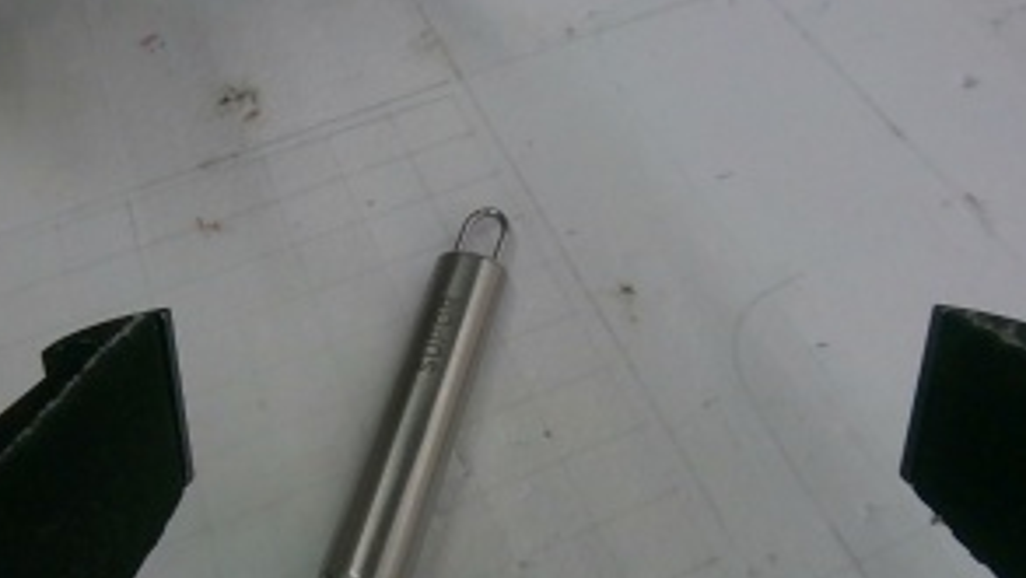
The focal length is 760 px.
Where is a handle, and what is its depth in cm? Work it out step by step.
Position in the image: (421, 418)
Endpoints: (396, 392), (458, 415)
Span in the image = √((458 - 396)² + (415 - 392)²) = 66 px
Actual span ≈ 1.8 cm
Depth = focal length · actual span / span in the image = 760 · 1.8 / 66 = 20.7 cm
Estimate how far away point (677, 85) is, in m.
0.28
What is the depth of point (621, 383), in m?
0.22
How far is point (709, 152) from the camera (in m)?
0.26
